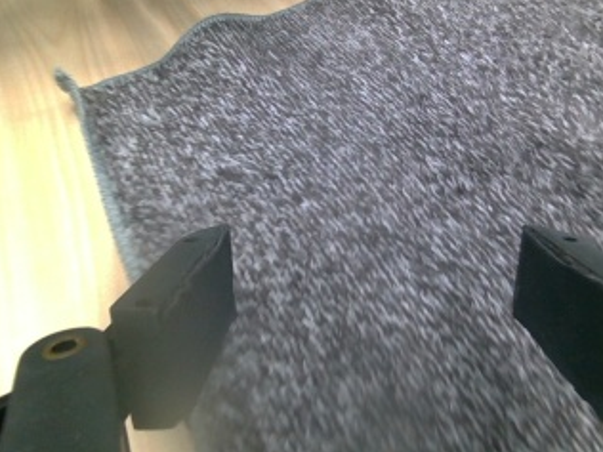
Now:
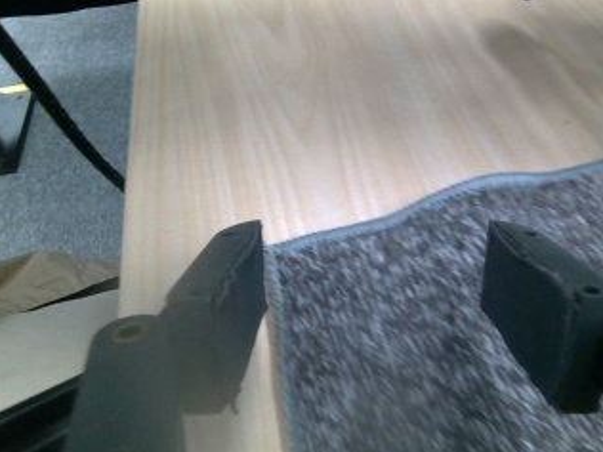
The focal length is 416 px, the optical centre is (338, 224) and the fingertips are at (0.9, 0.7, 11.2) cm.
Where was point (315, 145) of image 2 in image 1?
[65, 45]
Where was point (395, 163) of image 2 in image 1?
[119, 37]
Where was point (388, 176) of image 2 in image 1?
[114, 49]
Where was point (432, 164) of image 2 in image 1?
[148, 31]
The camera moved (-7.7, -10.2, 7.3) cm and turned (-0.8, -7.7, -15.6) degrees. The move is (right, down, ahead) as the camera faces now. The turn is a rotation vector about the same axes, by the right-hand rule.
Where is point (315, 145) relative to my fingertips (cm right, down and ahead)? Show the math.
In image 1: (65, 45)
Lens distortion: small
Without the rotation = (65, 45) rotated by (0.8, 7.7, 15.6) degrees = (190, -6)
Shift in y = -6 - 145 = -151 px
Pixels from centre = -6 - 224 = -230 px
Depth = (focal length · move down - pixels from centre · move ahead) / shift = (416 · (-10.2) - (-230) · 7.3) / (-151) = (-4243.2 - (-1679)) / (-151) = -2564.2 / (-151) = 17.0 cm
Right of the camera = (x - centre x) · depth / focal length = (315 - 338) · 17.0 / 416 = -0.9 cm
Down from the camera = (y - centre y) · depth / focal length = (145 - 224) · 17.0 / 416 = -3.2 cm
Offset = (right, down, depth) - fingertips = (-0.9, -3.2, 17.0) - (0.9, 0.7, 11.2) = (-1.8, -3.9, 5.8) cm
Between the fingers? no
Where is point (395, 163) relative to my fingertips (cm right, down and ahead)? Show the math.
In image 1: (119, 37)
Lens distortion: small
Without the rotation = (119, 37) rotated by (0.8, 7.7, 15.6) degrees = (239, -3)
Shift in y = -3 - 163 = -166 px
Pixels from centre = -3 - 224 = -227 px
Depth = (focal length · move down - pixels from centre · move ahead) / shift = (416 · (-10.2) - (-227) · 7.3) / (-166) = (-4243.2 - (-1657.1)) / (-166) = -2586.1 / (-166) = 15.6 cm
Right of the camera = (x - centre x) · depth / focal length = (395 - 338) · 15.6 / 416 = 2.1 cm
Down from the camera = (y - centre y) · depth / focal length = (163 - 224) · 15.6 / 416 = -2.3 cm
Offset = (right, down, depth) - fingertips = (2.1, -2.3, 15.6) - (0.9, 0.7, 11.2) = (1.2, -3.0, 4.4) cm
Between the fingers? no
